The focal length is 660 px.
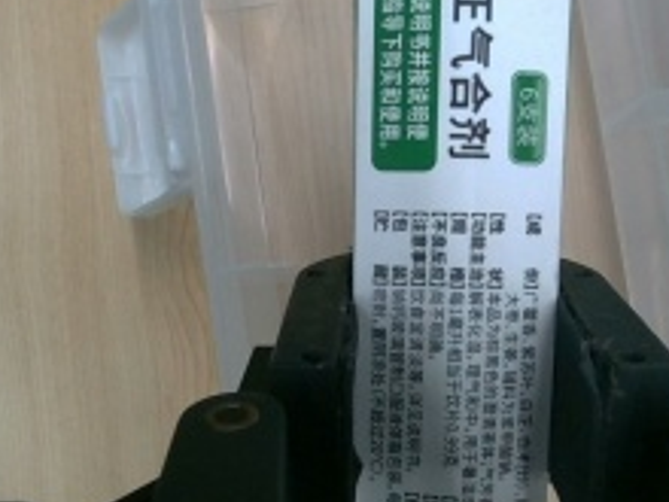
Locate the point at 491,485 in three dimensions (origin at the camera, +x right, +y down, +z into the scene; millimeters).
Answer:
(22, 33, 91)

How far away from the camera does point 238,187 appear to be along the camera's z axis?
0.945 ft

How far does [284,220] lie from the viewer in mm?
286

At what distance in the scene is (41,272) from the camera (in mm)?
288

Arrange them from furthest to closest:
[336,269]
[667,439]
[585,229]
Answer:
[585,229] > [336,269] > [667,439]

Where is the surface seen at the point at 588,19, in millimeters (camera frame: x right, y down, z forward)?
(113, -103, 288)

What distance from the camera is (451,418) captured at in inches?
3.58

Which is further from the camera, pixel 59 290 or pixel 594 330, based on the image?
pixel 59 290

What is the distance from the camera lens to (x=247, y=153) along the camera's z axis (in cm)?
28.9

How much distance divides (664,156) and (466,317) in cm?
23.6

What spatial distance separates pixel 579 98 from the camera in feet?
0.936

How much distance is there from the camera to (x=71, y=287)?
0.941ft

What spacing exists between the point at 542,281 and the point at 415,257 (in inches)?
0.70

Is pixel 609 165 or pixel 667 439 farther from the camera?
pixel 609 165

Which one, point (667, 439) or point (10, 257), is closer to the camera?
point (667, 439)

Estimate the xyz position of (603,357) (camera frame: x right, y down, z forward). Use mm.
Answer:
(31, 12, 74)

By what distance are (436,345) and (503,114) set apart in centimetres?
3.3

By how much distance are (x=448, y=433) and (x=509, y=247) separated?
0.089 ft

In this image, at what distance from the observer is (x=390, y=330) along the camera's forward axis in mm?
91

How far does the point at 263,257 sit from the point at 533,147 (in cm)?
20.6

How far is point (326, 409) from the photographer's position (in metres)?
0.075

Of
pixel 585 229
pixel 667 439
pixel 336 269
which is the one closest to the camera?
pixel 667 439
